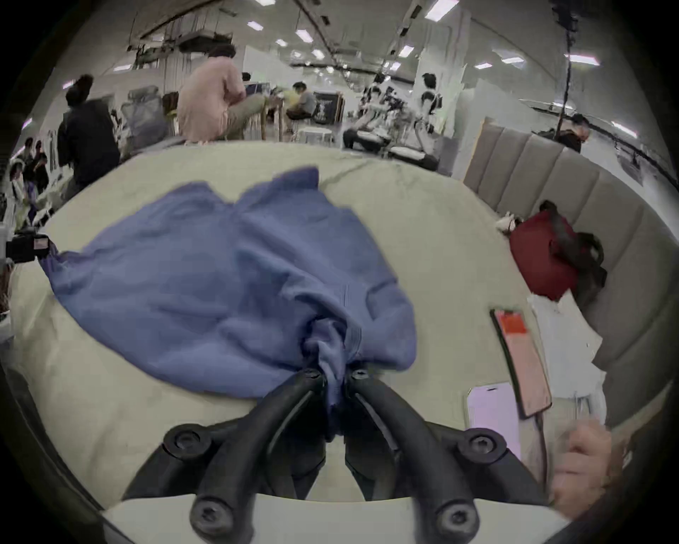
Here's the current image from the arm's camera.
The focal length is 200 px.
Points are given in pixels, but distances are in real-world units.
Q1. I'd like to know the distance between the point at <313, 110> and the point at <405, 178>.
A1. roughly 152.0 inches

Q2. I'd like to know the distance between the point at <371, 358> and the point at <458, 315>.
A2. roughly 5.8 inches

Q3. I'd like to know the distance between the point at <191, 282> and the point at <194, 336>.
A3. roughly 2.4 inches

Q4. Of the point at <405, 178> and the point at <458, 315>, which lies nearer to the camera?
A4. the point at <458, 315>

Q5. From the camera's point of view, is the point at <313, 110> more than 200 inches away? Answer yes or no.
A5. no

Q6. Does the gap between the lens and the point at <194, 336> exceed 10 inches? Answer yes or no.
A6. no

Q7. Looking at this photo, what's the depth of the point at <308, 190>?
A7. roughly 13.8 inches

Q8. Please compare the point at <371, 358> and the point at <191, 282> and say which is nearer to the camera.
A8. the point at <371, 358>

